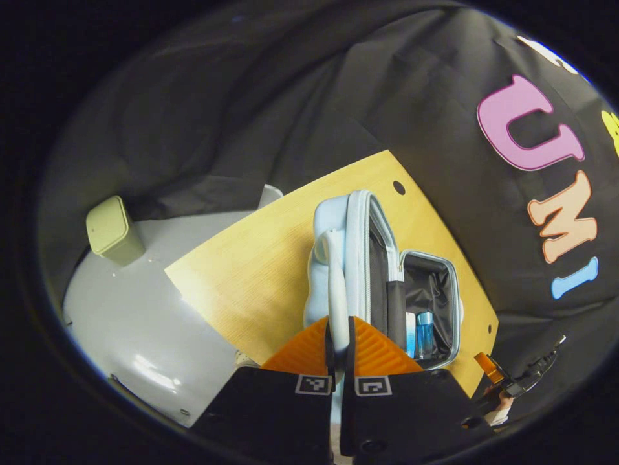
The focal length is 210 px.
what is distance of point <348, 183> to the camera Somewhere near 20.6 in.
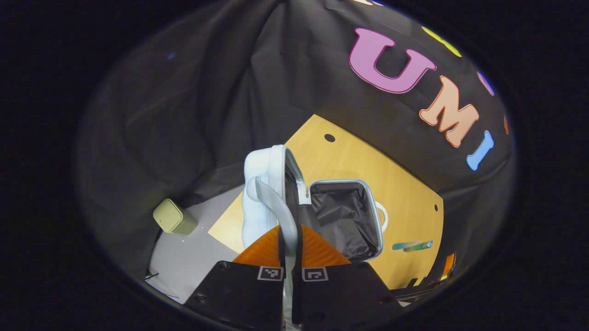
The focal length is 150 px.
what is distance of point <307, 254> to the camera Somewhere near 3.6 in.
